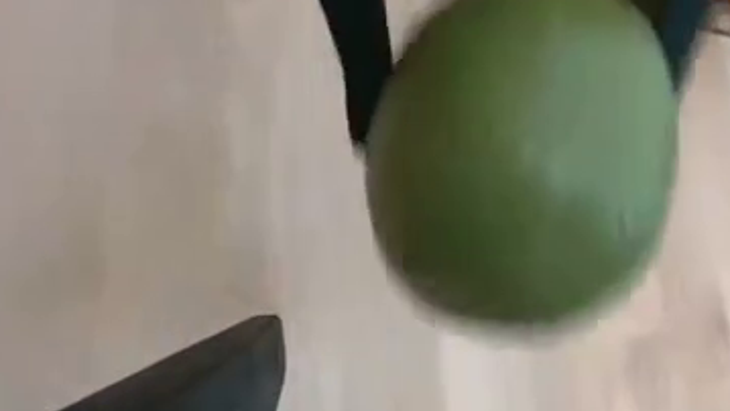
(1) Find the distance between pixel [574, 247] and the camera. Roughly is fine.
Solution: 0.08 metres
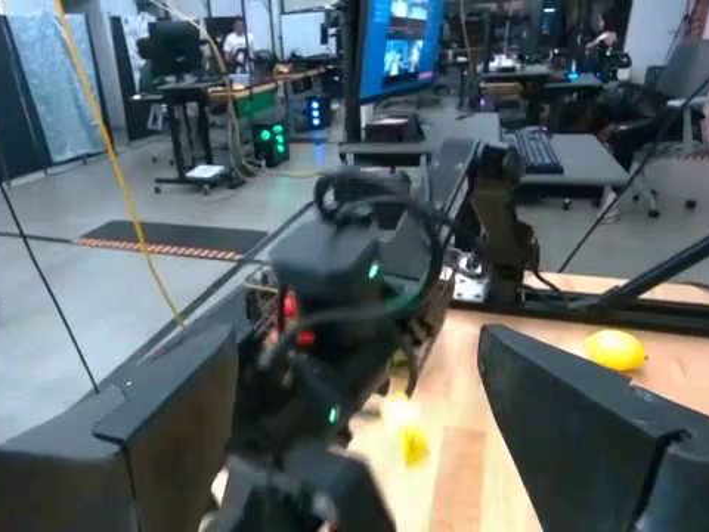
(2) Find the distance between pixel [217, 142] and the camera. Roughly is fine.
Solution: 5.30 metres
